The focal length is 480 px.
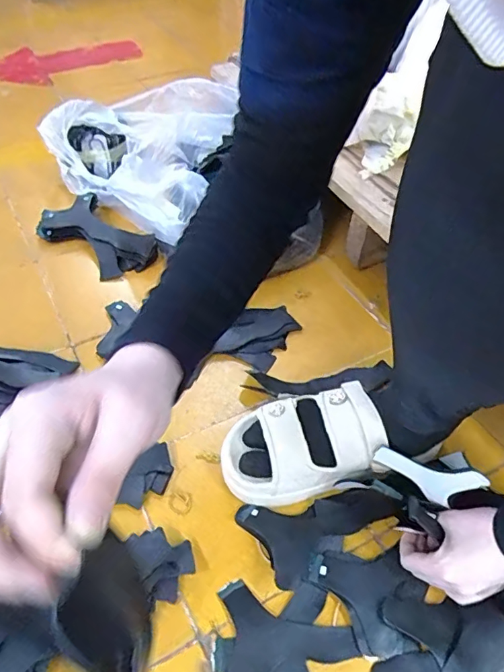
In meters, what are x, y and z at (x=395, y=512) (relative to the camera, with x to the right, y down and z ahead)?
(0.150, 0.186, 0.497)

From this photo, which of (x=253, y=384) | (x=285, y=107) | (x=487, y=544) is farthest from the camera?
(x=253, y=384)

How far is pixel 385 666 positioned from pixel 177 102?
862 mm

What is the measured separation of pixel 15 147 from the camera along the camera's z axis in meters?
1.06

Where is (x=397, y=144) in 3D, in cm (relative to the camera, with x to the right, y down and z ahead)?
(20.6, -27.0, 71.7)

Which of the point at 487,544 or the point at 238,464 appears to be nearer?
the point at 487,544

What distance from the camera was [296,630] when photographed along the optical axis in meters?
0.42

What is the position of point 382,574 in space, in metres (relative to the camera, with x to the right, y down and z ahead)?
(0.126, 0.231, 0.452)

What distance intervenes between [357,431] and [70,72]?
4.040 ft

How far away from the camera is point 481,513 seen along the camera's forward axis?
0.42 m

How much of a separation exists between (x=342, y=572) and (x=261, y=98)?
412mm

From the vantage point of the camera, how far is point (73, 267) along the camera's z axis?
732 mm

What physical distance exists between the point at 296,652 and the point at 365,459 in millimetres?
183

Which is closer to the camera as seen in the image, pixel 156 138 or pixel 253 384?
pixel 253 384

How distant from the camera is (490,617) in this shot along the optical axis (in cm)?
43.0

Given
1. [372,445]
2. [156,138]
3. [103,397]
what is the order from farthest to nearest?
[156,138], [372,445], [103,397]

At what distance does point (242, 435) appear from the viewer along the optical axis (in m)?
0.51

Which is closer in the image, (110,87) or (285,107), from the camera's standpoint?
(285,107)

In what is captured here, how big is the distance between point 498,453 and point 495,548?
0.17 meters

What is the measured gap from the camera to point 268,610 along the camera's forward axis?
434 millimetres

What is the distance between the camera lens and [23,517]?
16.9cm

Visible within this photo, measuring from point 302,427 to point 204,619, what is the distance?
20.5 centimetres

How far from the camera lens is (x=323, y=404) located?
0.51 metres
